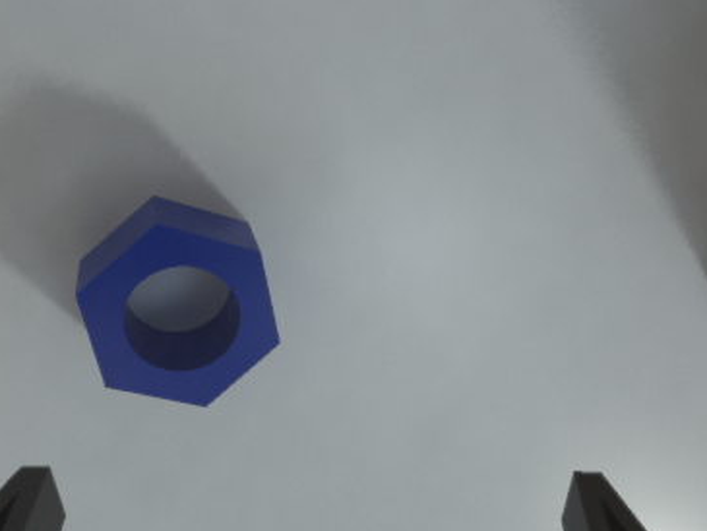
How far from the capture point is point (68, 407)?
0.20 meters

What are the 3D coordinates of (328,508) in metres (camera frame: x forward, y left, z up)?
(0.234, 0.007, -0.067)

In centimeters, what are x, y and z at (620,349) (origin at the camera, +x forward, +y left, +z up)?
(23.8, -7.6, -2.4)

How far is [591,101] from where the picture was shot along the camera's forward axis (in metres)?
0.21

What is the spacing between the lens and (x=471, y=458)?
23.9 cm

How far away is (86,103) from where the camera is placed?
0.594ft

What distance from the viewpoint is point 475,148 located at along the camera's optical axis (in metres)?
0.21

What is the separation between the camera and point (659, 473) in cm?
26.0

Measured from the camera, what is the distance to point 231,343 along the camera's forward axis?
0.612 feet

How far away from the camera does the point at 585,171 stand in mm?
215

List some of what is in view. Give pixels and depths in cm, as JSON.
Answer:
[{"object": "nut", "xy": [177, 353], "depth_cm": 19.3}]

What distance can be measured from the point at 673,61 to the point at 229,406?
14.1 cm
